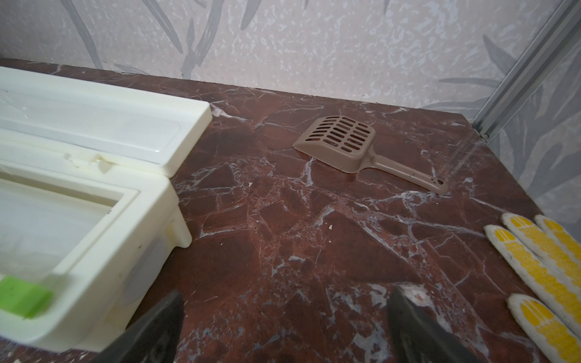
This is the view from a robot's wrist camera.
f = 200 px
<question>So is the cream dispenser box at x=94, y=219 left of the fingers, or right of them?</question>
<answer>left</answer>
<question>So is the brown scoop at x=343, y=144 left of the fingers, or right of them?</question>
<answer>right</answer>
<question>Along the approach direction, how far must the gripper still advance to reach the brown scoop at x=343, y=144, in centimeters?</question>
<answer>19.5</answer>
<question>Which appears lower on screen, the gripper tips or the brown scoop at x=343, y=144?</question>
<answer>the gripper tips</answer>
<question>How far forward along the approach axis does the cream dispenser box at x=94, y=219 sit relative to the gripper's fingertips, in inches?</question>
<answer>1.5</answer>
